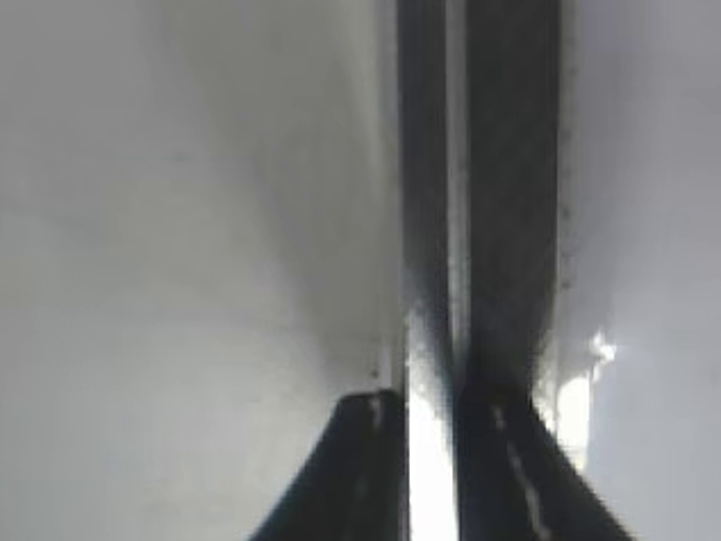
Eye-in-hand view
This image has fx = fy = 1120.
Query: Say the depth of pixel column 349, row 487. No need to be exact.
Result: 0.10 m
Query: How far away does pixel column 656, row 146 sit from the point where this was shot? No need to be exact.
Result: 0.11 m
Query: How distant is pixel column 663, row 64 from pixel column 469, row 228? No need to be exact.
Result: 0.03 m
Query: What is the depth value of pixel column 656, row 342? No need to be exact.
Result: 0.12 m
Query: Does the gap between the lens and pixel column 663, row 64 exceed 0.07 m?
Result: Yes
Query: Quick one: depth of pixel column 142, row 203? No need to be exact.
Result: 0.12 m
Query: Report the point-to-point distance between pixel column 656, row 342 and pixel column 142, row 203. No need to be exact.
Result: 0.06 m
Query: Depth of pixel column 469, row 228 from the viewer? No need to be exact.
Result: 0.12 m
